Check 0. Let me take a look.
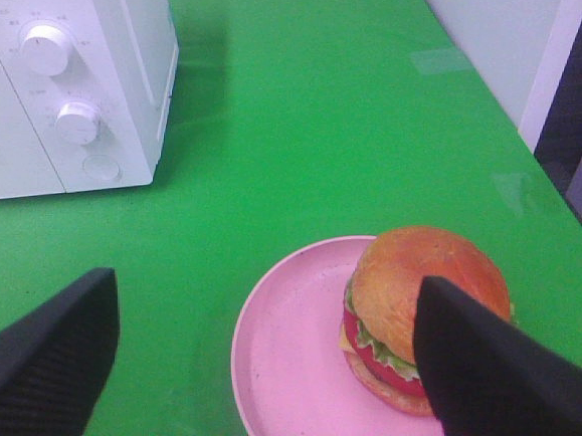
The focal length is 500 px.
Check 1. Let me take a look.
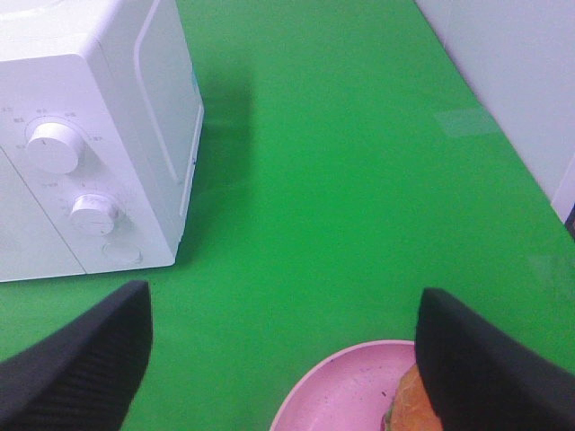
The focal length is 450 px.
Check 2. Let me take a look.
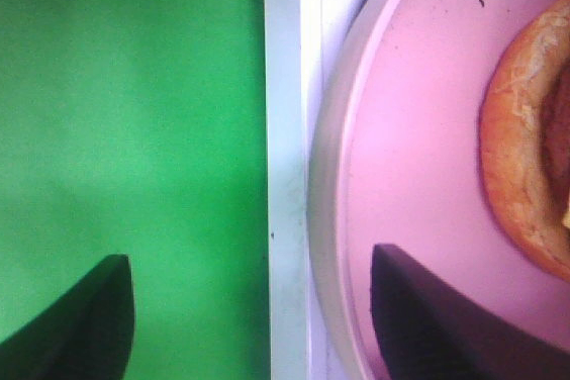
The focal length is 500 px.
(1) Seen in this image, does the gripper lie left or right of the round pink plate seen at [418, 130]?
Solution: Left
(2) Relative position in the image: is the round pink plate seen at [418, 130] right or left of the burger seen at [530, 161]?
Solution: Left
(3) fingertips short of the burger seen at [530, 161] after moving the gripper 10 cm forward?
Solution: No
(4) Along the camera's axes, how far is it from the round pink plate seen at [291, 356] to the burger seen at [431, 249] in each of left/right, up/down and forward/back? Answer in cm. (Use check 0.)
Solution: Right: 9.0 cm, up: 9.4 cm, back: 6.5 cm
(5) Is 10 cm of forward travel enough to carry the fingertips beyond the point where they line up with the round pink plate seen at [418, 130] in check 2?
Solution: Yes
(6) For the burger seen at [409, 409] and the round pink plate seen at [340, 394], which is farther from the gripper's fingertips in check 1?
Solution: The round pink plate
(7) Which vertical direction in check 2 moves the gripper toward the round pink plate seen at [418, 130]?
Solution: Up
